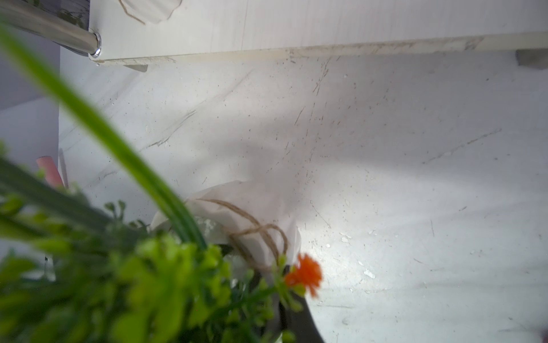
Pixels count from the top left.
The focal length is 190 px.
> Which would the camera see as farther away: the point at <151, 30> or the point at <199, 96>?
The point at <199, 96>, by depth.
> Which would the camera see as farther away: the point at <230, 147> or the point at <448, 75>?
The point at <230, 147>, by depth.
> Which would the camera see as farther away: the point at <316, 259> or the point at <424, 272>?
The point at <316, 259>, by depth.
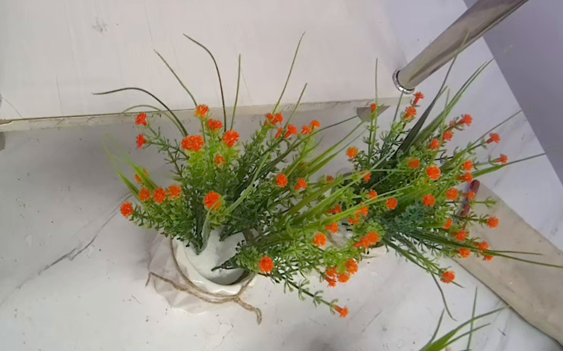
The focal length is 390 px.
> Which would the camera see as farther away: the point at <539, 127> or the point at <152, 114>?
The point at <539, 127>, by depth.
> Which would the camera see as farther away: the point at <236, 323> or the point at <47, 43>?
The point at <236, 323>, by depth.
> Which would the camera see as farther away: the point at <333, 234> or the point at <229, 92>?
The point at <229, 92>, by depth.
